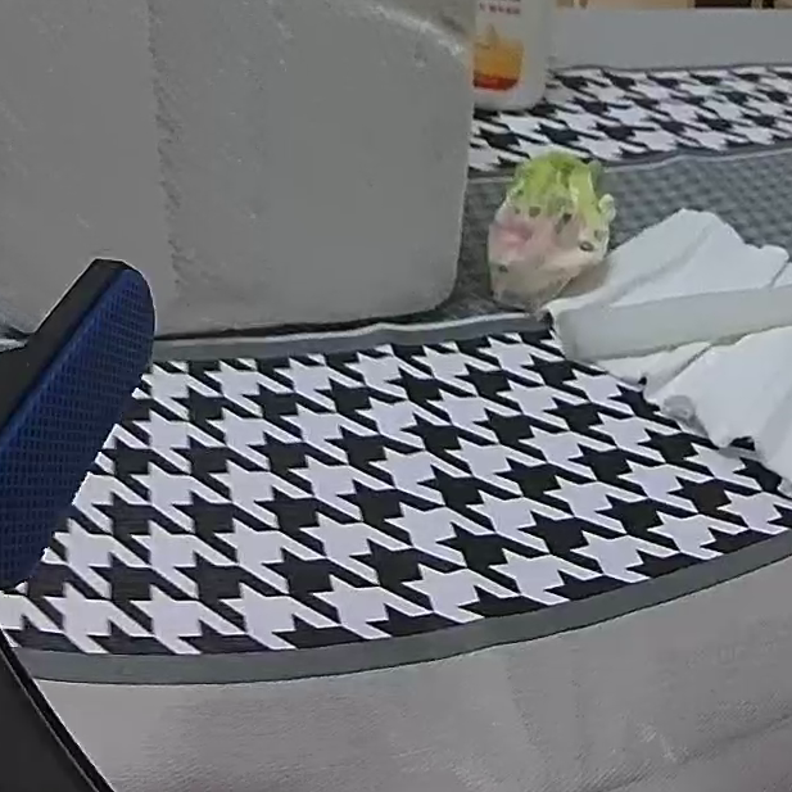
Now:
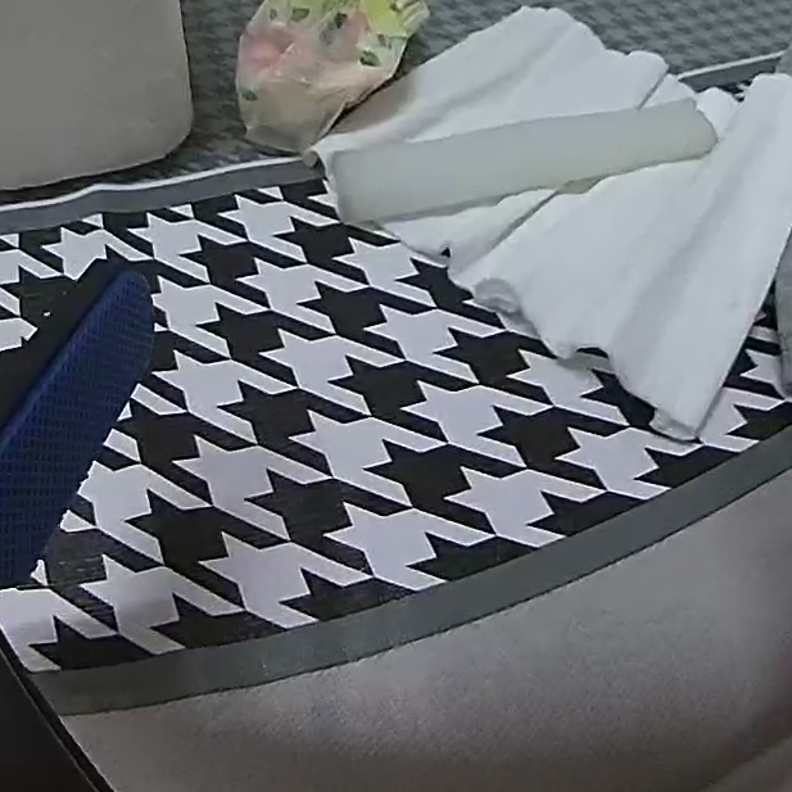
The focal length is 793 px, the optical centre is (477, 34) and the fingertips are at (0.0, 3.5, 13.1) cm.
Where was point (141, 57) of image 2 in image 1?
[435, 240]
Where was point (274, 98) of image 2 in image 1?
[520, 271]
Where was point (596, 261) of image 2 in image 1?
[742, 388]
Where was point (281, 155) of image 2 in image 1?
[518, 312]
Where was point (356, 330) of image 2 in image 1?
[583, 428]
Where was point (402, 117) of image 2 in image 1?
[606, 288]
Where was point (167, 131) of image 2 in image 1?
[440, 290]
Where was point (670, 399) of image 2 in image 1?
[791, 474]
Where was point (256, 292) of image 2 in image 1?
[511, 402]
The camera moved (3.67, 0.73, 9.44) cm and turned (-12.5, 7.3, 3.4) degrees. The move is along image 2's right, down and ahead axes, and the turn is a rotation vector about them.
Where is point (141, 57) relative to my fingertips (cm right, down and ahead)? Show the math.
Same point in image 1: (435, 240)
Lens distortion: too large to triangulate
Depth by eye: about 18.7 cm
Right of the camera: about -8.4 cm
Down from the camera: about 0.6 cm
Offset = (right, down, depth) - fingertips = (-8.4, 0.6, 18.7) - (0.0, 3.5, 13.1) = (-8.4, -2.9, 5.6) cm
If I closed now, would that point be between the fingertips? no
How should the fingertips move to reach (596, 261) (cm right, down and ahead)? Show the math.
Same point in image 1: (742, 388)
Lens distortion: too large to triangulate
Depth by eye: about 18.3 cm
Right of the camera: about 2.8 cm
Down from the camera: about 5.4 cm
Offset = (right, down, depth) - fingertips = (2.8, 5.4, 18.3) - (0.0, 3.5, 13.1) = (2.8, 1.9, 5.2) cm
If I closed now, would that point be between the fingertips? no
